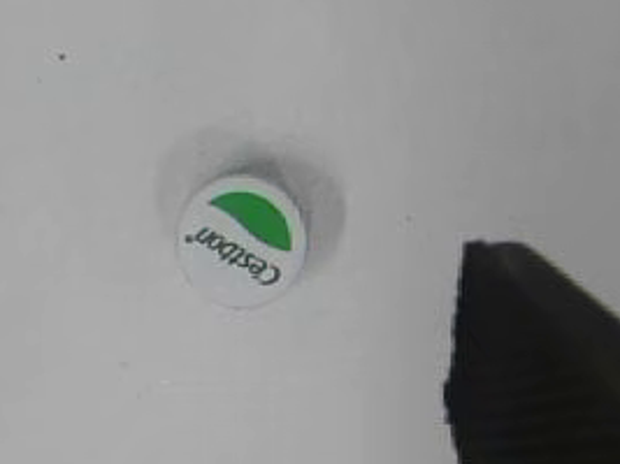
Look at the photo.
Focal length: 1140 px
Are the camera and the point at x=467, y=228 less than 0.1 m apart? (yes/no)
No.

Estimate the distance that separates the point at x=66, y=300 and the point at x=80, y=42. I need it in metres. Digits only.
0.063

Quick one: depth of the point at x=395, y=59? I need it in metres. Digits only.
0.272

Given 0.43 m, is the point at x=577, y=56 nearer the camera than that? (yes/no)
Yes.

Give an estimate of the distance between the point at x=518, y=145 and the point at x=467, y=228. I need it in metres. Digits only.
0.023

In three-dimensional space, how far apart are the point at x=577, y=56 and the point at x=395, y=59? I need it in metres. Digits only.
0.042

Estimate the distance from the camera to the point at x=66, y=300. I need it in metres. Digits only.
0.277

